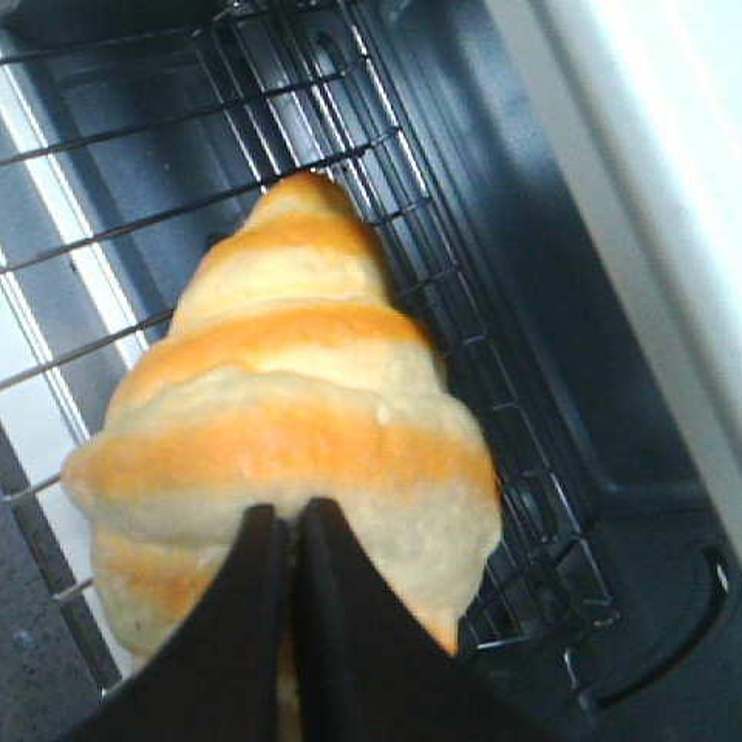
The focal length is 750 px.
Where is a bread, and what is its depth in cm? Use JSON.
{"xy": [289, 390], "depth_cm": 11.5}
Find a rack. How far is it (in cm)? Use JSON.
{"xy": [289, 91], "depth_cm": 28.7}
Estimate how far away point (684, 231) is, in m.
0.101
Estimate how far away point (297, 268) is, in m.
0.135
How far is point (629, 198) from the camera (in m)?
0.106
